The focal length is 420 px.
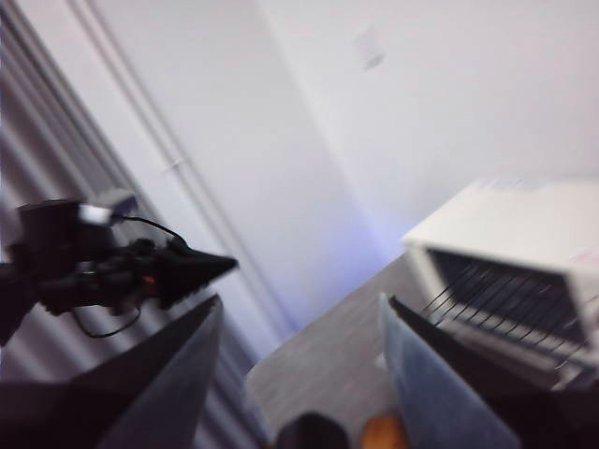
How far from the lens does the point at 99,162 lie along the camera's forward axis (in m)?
1.27

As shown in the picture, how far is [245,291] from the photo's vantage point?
56.75 inches

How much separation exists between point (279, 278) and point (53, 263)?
1074mm

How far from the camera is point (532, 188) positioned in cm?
67.5

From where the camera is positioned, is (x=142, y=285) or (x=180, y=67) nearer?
(x=142, y=285)

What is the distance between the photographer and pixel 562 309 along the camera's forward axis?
559mm

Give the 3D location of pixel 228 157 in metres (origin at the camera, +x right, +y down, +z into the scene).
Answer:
(-0.244, -0.206, 1.314)

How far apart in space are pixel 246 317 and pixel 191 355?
141.9 centimetres

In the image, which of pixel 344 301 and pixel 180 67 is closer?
pixel 344 301

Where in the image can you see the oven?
(525, 270)

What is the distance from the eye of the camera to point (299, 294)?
149.2 centimetres

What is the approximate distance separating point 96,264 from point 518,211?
1.853 ft

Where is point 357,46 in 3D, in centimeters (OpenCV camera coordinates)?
(12.0, -42.7, 101.7)

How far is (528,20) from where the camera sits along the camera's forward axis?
0.69 meters

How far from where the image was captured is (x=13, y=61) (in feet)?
3.81

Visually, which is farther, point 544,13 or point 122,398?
point 544,13

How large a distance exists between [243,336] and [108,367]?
146.9 cm

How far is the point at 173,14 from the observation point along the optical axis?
1.18 m
